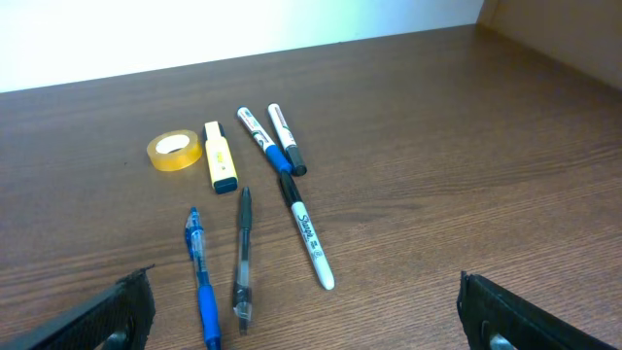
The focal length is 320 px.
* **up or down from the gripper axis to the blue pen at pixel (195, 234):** down
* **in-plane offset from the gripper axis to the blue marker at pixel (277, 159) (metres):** 0.03 to the left, 0.06 down
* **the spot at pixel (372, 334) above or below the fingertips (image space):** below
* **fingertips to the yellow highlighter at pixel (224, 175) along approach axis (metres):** 0.22
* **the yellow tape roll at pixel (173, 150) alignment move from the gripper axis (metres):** 0.16 to the left, 0.05 down
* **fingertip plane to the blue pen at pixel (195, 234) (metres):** 0.16
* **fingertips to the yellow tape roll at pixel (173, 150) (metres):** 0.31
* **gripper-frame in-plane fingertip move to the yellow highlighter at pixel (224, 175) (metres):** 0.09 to the left, 0.06 down
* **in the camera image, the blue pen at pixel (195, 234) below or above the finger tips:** above
